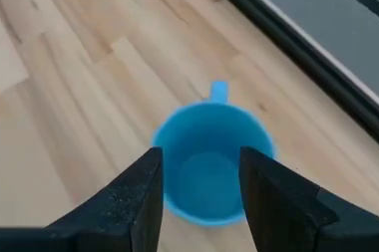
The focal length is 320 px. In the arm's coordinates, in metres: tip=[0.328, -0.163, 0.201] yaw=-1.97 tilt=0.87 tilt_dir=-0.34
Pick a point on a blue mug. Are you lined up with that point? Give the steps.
Blue mug: at (206, 166)
Where the gripper would land if it went straight down: (204, 236)
Offset right in the picture ≈ 0.004 m
Offset up in the picture ≈ 0.062 m
Picture right, in the arm's axes = (cos(yaw), sin(yaw)) = (cos(-1.97), sin(-1.97)) = (-0.389, -0.921)
Picture up, in the arm's axes = (-sin(yaw), cos(yaw)) = (0.921, -0.389)
Move = offset right · picture right + offset up · picture up = 0.004 · (-0.389, -0.921) + 0.062 · (0.921, -0.389) = (0.056, -0.028) m
New position = tip + move = (0.328, -0.163) + (0.056, -0.028) = (0.384, -0.191) m
Distance to move = √(0.056² + (-0.028)²) = 0.063 m
Lined up (within 0.02 m)? 0.063 ≥ 0.02, so no
